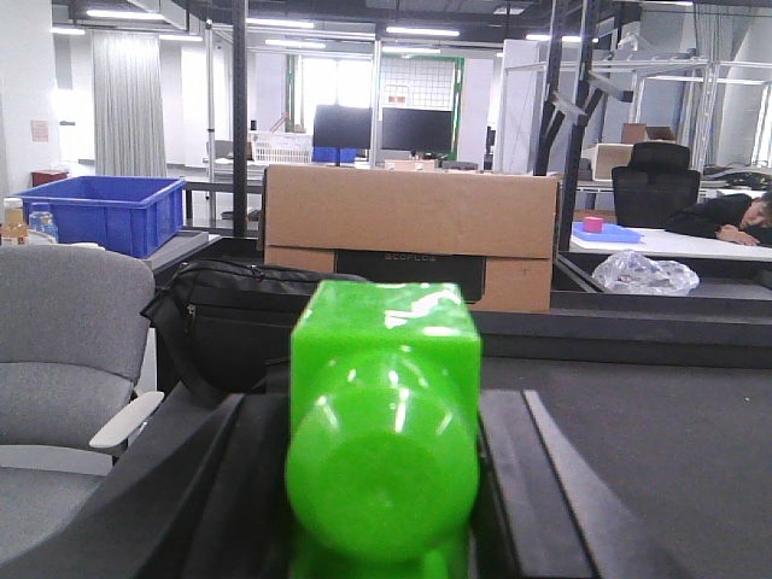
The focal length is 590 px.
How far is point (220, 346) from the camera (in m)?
0.772
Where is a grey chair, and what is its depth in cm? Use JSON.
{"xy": [62, 327], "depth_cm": 120.0}
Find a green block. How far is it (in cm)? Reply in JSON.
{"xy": [382, 471], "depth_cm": 7.7}
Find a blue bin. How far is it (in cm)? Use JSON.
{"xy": [103, 212], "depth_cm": 147.7}
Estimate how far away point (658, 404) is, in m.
0.808
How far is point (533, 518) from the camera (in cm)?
7.3
